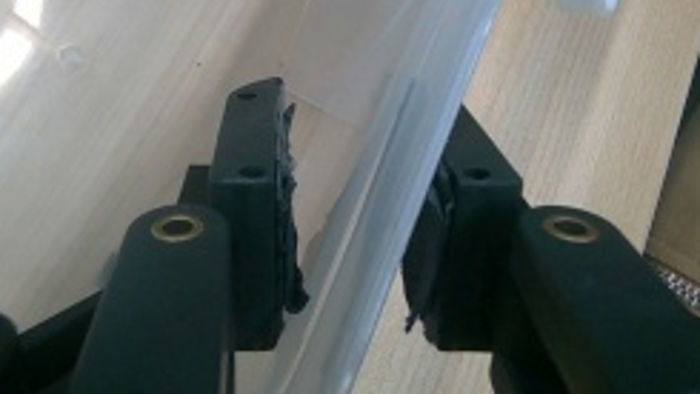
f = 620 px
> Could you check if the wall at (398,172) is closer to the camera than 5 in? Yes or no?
yes
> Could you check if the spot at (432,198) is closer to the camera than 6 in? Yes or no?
yes
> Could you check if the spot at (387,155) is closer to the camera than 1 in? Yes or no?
no
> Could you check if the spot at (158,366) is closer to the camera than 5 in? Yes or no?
yes
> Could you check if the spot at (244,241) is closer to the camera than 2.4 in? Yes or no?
no
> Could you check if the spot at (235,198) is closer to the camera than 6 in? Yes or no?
yes
